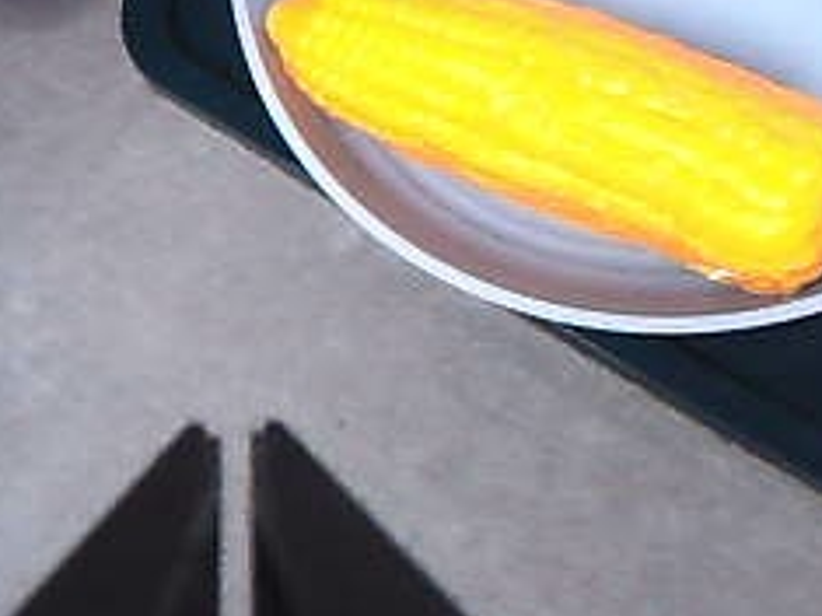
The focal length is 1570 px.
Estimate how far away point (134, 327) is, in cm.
38.1
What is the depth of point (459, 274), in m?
0.345
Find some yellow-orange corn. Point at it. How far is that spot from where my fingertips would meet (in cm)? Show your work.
Where the fingertips would meet: pixel (239, 468), depth ≈ 12.3 cm
Yellow-orange corn: pixel (592, 120), depth ≈ 32.9 cm
Ahead = object depth − fingertip depth = 32.9 − 12.3 = 20.6 cm
Right of the fingertips ≈ 7.5 cm
Down from the fingertips ≈ -2.3 cm
Straight-line distance = √(ahead² + right² + down²) = √(20.6² + 7.5² + (-2.3)²) = 22.0 cm
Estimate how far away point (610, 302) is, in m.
0.339
